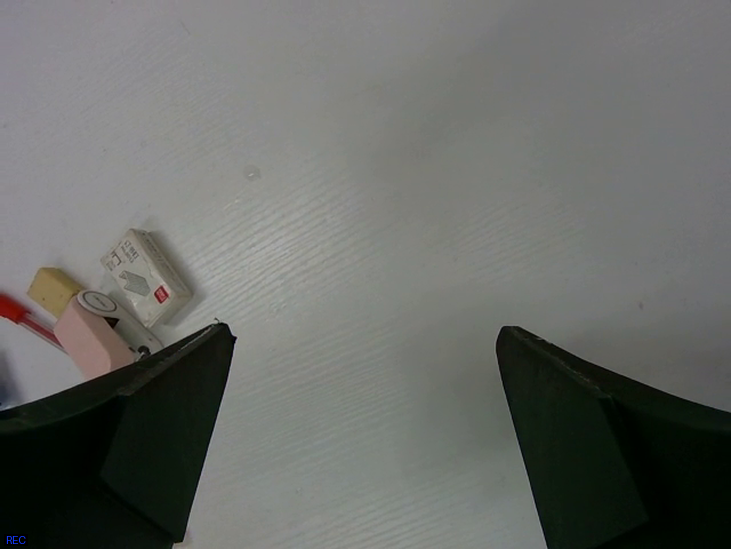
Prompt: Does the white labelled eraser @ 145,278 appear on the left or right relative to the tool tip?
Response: Left.

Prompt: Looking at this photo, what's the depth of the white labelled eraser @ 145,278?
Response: Approx. 267 mm.

